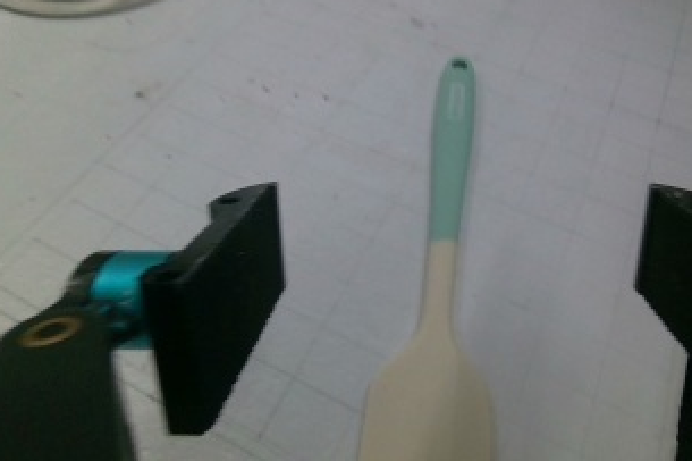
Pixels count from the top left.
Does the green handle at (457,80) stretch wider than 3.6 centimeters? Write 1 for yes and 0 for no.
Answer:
0
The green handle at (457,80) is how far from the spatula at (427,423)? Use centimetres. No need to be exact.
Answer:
16 centimeters.
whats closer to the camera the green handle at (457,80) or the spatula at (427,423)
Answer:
The spatula.
